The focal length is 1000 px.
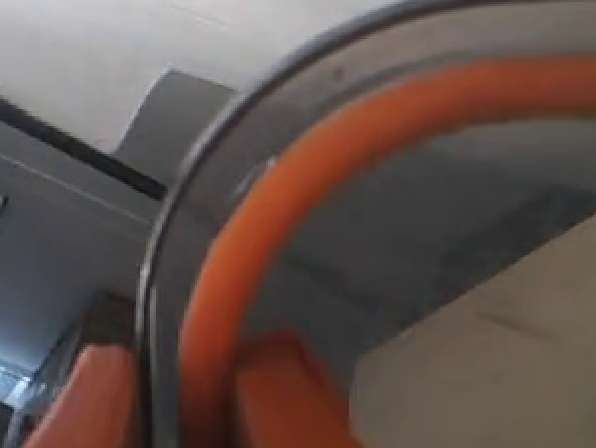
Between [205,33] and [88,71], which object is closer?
[205,33]

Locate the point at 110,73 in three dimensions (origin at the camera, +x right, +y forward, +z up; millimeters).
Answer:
(-188, 985, 151)

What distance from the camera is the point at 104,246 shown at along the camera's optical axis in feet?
6.416

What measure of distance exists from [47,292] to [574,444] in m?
1.623

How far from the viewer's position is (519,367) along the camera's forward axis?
841 millimetres

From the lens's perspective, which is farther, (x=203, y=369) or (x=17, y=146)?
(x=17, y=146)

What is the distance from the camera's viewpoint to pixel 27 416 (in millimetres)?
2294

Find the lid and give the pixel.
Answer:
(207, 232)

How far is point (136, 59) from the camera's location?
948mm

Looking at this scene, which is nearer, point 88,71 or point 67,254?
point 88,71

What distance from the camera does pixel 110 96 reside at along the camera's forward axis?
1.025 m

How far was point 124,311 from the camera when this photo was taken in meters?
2.109

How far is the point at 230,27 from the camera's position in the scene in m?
0.829

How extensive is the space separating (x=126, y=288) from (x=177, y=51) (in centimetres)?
126.0

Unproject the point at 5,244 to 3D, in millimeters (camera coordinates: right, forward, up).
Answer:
(-605, 2026, -44)

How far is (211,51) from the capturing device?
0.872m

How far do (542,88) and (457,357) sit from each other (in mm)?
867
